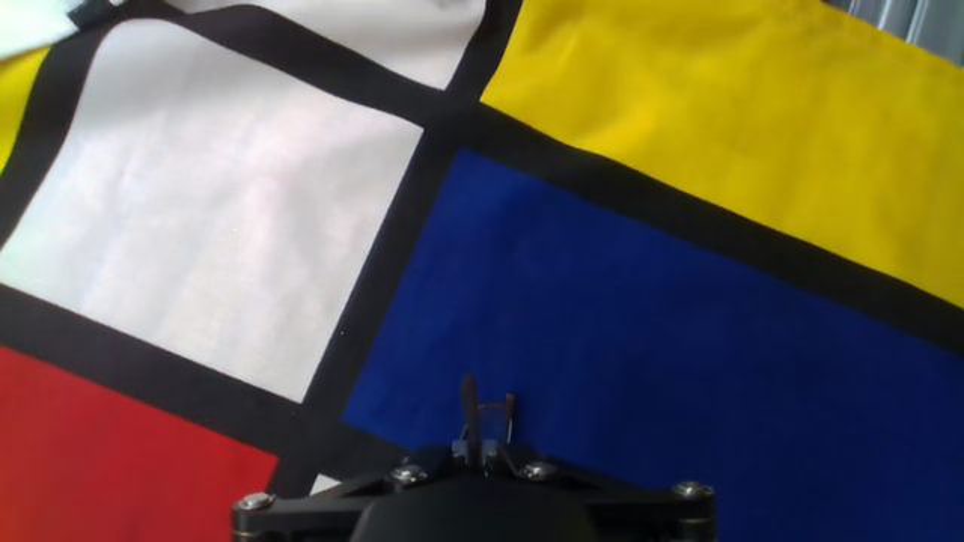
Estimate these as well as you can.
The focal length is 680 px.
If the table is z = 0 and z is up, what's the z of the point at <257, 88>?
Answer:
0.0 centimetres
